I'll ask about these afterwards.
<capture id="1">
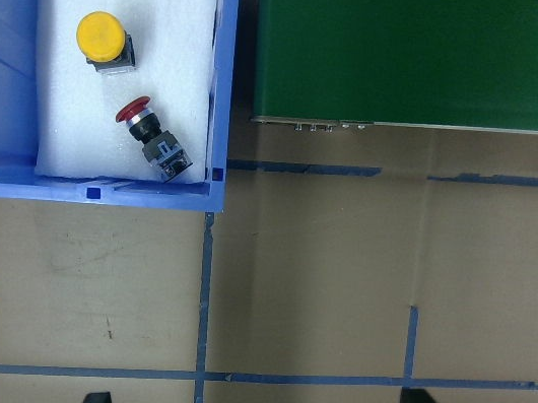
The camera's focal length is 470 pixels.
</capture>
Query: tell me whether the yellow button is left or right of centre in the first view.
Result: left
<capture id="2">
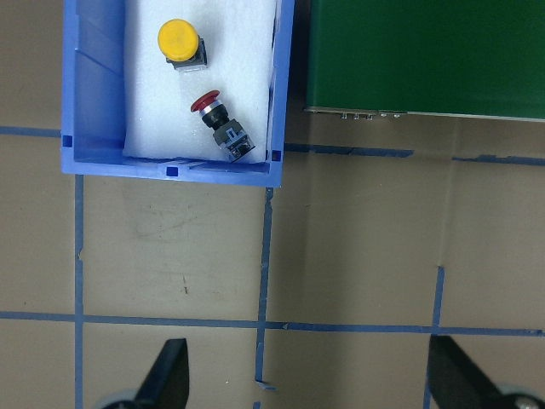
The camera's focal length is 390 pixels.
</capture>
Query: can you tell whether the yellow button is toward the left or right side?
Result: left
